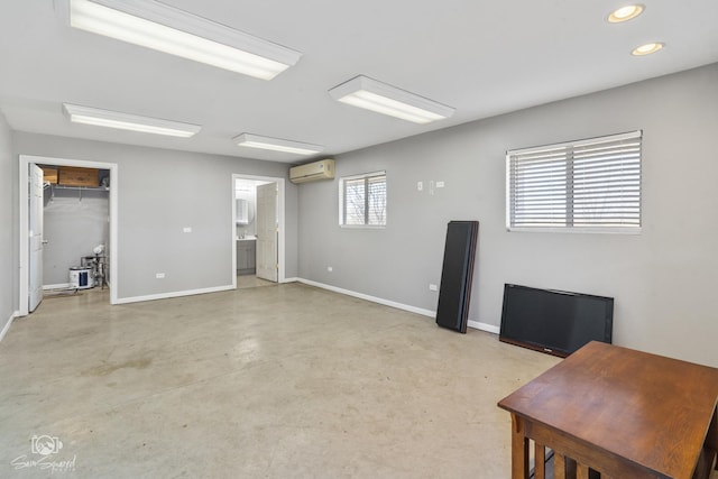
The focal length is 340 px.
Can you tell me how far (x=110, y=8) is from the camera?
1.85 metres

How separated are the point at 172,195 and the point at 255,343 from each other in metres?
3.62

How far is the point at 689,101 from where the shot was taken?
9.25 feet

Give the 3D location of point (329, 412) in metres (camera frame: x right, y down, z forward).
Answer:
(-0.21, 1.21, 2.41)

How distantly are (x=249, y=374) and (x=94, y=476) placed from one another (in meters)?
1.29

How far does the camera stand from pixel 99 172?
7000 mm

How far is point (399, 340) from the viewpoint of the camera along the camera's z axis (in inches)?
153

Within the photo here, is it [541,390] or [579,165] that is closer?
[541,390]

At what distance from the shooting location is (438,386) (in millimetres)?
2785

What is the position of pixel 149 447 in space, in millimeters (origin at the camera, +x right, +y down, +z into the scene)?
(-1242, 1232, 2045)

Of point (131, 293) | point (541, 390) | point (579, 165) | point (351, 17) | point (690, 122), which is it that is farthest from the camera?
point (131, 293)

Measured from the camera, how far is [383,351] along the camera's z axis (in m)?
3.53

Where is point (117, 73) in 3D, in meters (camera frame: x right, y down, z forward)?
(-2.00, -1.37, 2.85)

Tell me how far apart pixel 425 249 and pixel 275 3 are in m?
3.60

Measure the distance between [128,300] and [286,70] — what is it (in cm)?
487

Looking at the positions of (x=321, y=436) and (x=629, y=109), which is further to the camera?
(x=629, y=109)

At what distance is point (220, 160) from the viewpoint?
650 cm

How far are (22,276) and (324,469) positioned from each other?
541cm

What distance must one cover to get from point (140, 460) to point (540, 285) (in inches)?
147

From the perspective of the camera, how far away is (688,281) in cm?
284

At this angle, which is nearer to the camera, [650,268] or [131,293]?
[650,268]

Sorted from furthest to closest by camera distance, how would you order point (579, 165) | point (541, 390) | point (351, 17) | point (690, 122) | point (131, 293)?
point (131, 293), point (579, 165), point (690, 122), point (351, 17), point (541, 390)

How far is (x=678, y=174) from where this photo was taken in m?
2.88
